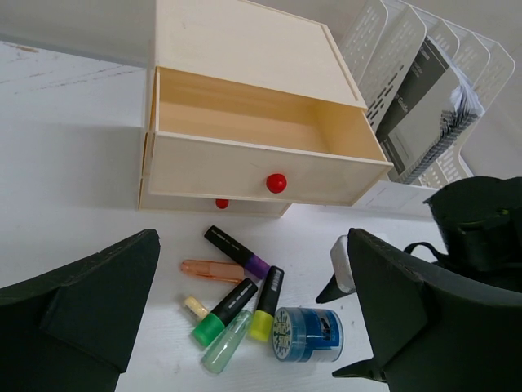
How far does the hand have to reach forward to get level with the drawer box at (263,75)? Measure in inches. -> 8.5in
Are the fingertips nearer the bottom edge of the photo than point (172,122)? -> yep
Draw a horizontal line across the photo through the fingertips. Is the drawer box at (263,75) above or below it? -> above
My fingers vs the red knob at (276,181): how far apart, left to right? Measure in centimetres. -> 1.8cm to the right
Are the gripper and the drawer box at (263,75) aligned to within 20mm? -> nope
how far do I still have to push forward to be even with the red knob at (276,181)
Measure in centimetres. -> 11.5cm
